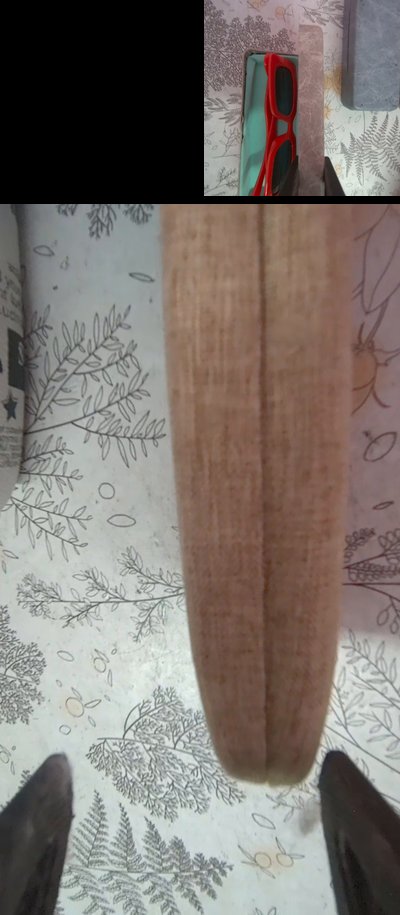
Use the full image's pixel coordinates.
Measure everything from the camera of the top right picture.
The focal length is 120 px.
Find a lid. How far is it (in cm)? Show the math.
Location: (310, 92)
Edge pixels: (298, 110), (323, 110)
Span in pixels = 323 - 298 = 25 px
Real span ≈ 1.6 cm
Depth = focal length · real span / span in pixels = 120 · 1.6 / 25 = 7.7 cm
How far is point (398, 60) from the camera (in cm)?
15.1
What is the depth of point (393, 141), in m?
0.19
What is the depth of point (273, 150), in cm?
11.6
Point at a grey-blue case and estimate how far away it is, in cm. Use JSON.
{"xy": [375, 46], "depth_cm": 14.5}
